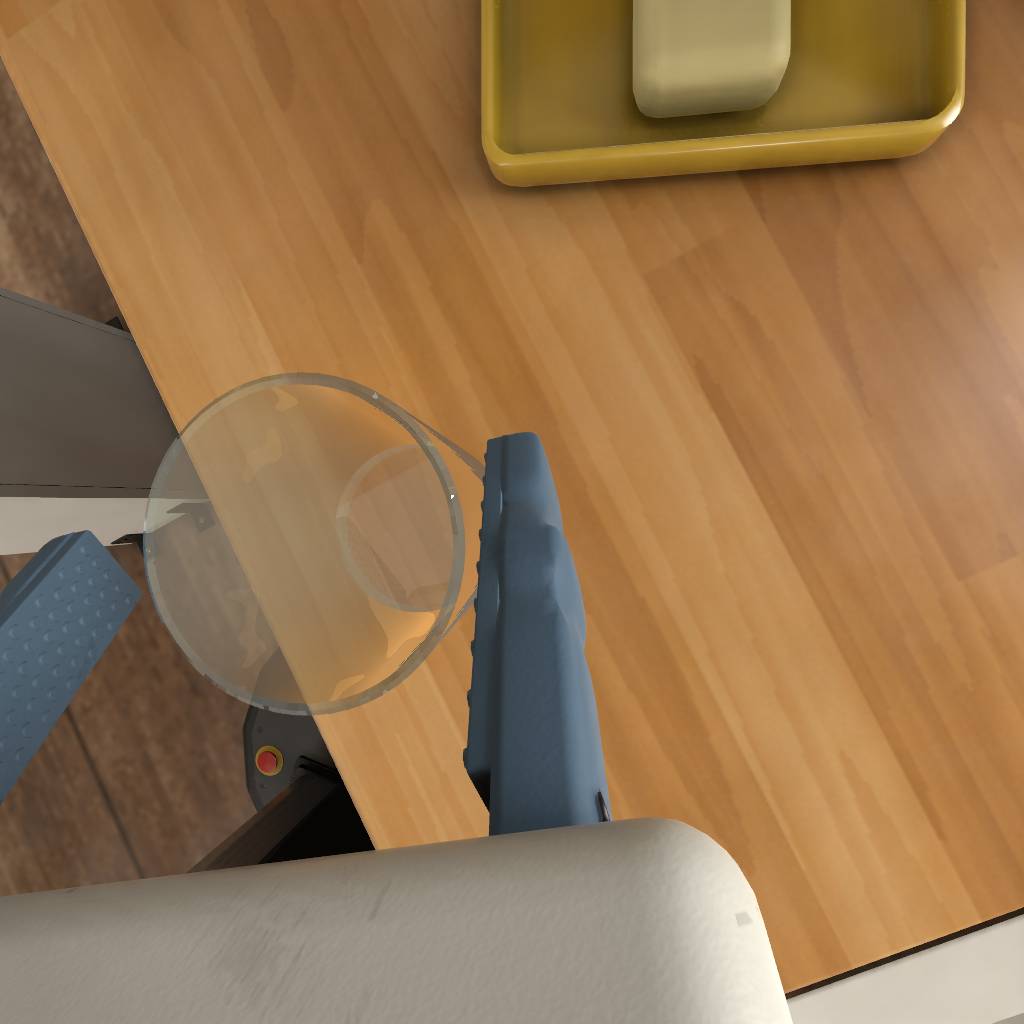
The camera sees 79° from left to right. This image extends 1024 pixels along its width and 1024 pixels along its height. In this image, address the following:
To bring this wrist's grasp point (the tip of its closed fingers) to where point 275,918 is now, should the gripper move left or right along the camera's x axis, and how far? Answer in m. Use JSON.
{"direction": "left", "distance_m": 0.016}

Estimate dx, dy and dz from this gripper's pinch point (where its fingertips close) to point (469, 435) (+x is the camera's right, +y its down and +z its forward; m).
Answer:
(-0.012, -0.020, 0.079)

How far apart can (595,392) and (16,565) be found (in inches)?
61.27

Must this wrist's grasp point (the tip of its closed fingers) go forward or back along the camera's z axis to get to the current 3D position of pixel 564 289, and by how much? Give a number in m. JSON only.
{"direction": "forward", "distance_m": 0.073}

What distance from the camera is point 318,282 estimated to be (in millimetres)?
223

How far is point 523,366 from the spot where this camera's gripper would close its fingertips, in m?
0.087

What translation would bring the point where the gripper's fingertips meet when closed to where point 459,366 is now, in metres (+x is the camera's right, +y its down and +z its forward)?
(-0.015, -0.044, 0.079)

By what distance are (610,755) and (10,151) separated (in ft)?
5.771

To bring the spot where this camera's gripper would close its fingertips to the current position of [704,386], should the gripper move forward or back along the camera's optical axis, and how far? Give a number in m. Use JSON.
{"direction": "forward", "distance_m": 0.067}

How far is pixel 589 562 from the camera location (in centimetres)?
21.0

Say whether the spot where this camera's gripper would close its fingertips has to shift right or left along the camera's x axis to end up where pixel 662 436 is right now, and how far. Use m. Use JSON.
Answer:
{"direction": "right", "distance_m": 0.053}

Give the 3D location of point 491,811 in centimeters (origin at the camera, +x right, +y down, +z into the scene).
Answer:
(-0.2, 3.1, 6.5)

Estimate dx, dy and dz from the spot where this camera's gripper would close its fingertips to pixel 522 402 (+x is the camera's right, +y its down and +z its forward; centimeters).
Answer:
(0.7, -3.1, 7.6)

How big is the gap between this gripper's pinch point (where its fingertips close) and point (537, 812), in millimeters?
83

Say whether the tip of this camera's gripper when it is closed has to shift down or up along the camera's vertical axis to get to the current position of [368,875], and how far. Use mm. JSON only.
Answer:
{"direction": "down", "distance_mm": 38}

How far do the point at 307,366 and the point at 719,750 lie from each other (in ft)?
0.641

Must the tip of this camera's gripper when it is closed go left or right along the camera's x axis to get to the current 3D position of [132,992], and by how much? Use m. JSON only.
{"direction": "left", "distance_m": 0.027}

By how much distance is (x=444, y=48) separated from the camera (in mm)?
215

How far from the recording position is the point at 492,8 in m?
0.195

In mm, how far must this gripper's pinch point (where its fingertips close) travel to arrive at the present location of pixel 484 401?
84
